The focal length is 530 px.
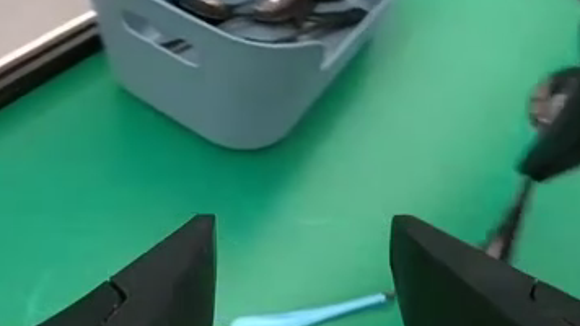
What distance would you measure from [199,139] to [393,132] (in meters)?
0.153

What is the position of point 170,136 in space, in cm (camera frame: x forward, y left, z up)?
(37.7, 8.7, 2.0)

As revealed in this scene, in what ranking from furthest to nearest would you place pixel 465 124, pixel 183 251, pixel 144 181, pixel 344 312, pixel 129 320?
pixel 465 124 > pixel 144 181 > pixel 344 312 > pixel 183 251 > pixel 129 320

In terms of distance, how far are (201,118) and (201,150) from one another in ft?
0.096

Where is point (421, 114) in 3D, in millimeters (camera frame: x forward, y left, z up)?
(442, -107, 40)

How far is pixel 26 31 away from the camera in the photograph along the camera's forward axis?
5.043 ft

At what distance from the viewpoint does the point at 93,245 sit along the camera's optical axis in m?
0.315

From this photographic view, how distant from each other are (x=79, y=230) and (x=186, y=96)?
10.8cm

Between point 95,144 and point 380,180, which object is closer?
point 95,144

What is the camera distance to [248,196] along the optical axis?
359 millimetres

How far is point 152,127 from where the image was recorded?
1.242 ft

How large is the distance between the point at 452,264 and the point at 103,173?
0.304 m

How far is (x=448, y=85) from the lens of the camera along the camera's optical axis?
18.58 inches

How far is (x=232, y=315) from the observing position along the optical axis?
1.008 feet

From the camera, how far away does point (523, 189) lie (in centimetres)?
40.8

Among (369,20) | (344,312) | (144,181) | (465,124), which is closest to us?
(344,312)

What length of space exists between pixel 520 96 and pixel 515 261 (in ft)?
0.575

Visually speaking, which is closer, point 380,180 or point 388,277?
point 388,277

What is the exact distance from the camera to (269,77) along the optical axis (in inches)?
12.08

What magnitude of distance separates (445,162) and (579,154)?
156mm

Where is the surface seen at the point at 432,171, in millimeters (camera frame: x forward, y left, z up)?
(405, -106, -6)

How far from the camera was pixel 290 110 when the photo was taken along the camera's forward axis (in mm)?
353

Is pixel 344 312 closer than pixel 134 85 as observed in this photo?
Yes
